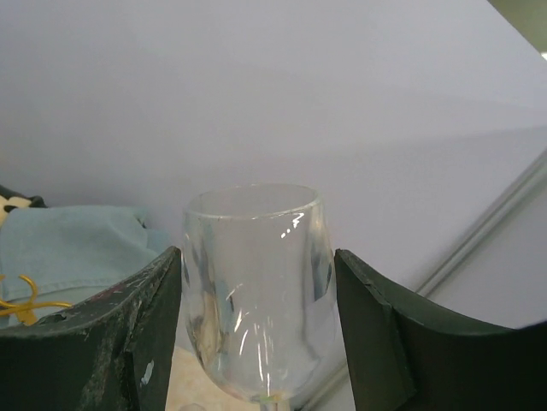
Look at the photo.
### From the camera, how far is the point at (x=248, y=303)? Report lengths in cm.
12.1

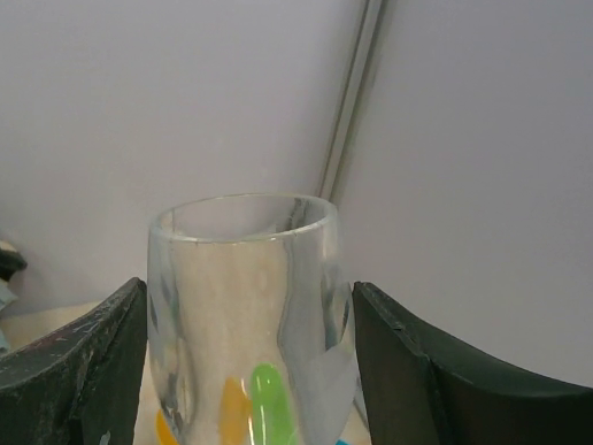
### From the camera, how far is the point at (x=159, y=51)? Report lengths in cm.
51.6

